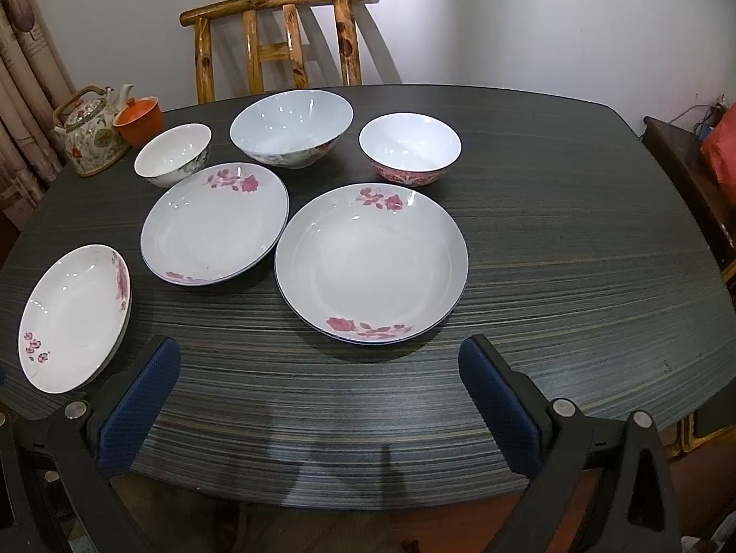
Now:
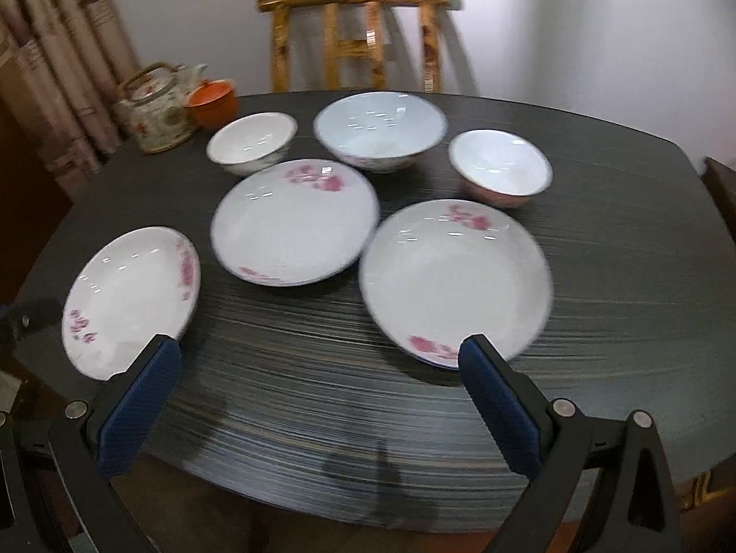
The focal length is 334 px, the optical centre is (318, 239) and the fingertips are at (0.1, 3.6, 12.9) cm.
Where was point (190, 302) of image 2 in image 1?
[125, 312]
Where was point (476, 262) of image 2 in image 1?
[391, 241]
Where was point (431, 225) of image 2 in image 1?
[343, 211]
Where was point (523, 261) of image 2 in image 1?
[437, 235]
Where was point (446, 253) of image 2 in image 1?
[360, 236]
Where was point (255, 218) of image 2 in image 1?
[180, 225]
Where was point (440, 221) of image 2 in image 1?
[352, 205]
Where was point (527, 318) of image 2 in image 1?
[445, 289]
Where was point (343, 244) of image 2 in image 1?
[259, 239]
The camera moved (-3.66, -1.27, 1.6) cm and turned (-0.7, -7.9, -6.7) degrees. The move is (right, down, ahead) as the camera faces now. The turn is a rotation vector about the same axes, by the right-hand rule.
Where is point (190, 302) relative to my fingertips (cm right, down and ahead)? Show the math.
In image 1: (125, 312)
Lens distortion: too large to triangulate
Depth ≈ 30.0 cm
Right of the camera ≈ -12.3 cm
Down from the camera ≈ 6.0 cm
Offset = (right, down, depth) - fingertips = (-12.3, 6.0, 30.0) - (0.1, 3.6, 12.9) = (-12.4, 2.4, 17.1) cm
Is that point where the fingertips would close? no
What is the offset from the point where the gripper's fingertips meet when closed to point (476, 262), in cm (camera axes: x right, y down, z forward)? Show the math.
In image 1: (391, 241)
Lens distortion: too large to triangulate
Depth ≈ 29.4 cm
Right of the camera ≈ 15.1 cm
Down from the camera ≈ 2.2 cm
Offset = (right, down, depth) - fingertips = (15.1, 2.2, 29.4) - (0.1, 3.6, 12.9) = (15.0, -1.4, 16.5) cm
Is that point where the fingertips would close? no
